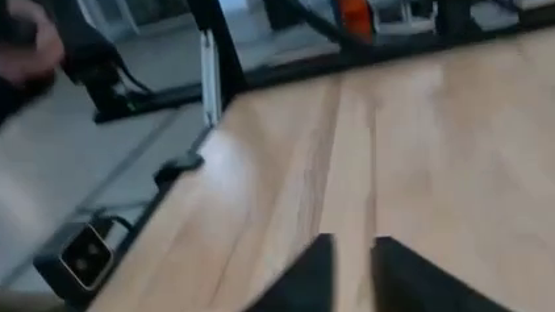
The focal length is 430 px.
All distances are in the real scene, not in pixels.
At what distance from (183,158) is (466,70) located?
374 millimetres

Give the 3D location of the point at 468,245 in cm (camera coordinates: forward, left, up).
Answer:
(27.7, -12.9, -6.0)

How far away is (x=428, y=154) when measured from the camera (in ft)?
1.278

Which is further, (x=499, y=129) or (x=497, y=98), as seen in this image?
(x=497, y=98)

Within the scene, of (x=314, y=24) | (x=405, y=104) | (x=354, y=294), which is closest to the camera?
(x=354, y=294)

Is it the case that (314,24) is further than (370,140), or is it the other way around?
(314,24)

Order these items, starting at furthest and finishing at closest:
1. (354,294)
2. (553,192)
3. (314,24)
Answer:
1. (314,24)
2. (553,192)
3. (354,294)

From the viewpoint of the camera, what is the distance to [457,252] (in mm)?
275

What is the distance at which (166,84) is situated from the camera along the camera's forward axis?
78.3cm

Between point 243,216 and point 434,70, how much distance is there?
0.345 m

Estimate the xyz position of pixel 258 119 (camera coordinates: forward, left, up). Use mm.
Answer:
(595, 25, 50)

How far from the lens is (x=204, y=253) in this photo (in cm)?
35.7

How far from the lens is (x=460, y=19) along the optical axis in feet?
1.984

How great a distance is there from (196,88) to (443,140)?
455mm

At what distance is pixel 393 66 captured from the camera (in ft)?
2.034

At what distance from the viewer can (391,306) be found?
3.25 inches

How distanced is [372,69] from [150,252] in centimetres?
42.1

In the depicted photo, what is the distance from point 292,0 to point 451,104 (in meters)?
0.308

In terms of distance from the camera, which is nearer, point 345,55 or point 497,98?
point 497,98

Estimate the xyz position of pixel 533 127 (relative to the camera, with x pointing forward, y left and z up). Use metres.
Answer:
(0.379, -0.236, 0.027)

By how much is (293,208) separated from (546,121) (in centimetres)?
24.7

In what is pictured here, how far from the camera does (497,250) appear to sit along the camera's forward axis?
266 millimetres

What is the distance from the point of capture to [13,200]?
2.479 metres
